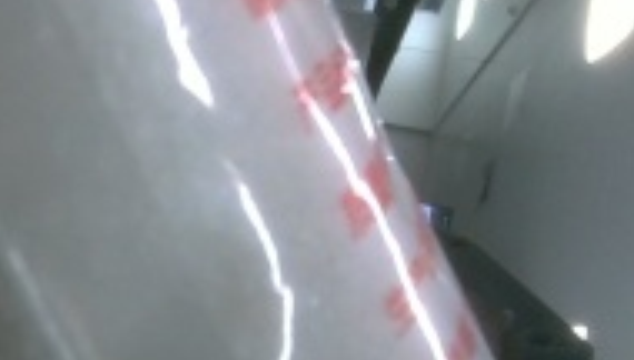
- the bag at column 131, row 245 range from camera: 0.2 ft
- depth reading for pixel column 238, row 88: 0.2 ft
- pixel column 485, row 218 camera range: 13.0 ft
- pixel column 622, row 151 distance from lens: 11.1 ft
- camera-to-pixel column 291, row 98 distance: 0.2 ft
- greater camera distance (pixel column 265, row 78, pixel column 522, row 15): pixel column 522, row 15
- distance camera to pixel column 508, row 61: 12.6 ft
